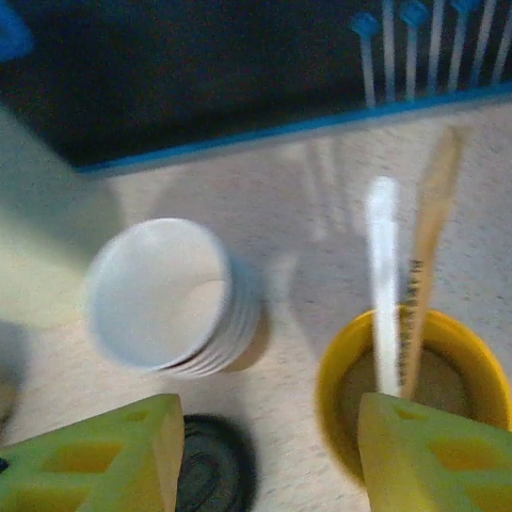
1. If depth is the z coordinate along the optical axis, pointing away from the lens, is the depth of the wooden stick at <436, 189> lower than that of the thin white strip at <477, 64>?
yes
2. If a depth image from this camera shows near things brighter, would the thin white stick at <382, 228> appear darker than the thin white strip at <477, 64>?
no
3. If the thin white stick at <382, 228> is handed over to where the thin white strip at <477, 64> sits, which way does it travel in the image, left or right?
right
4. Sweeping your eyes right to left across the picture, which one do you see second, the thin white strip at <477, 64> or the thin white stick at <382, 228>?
the thin white stick
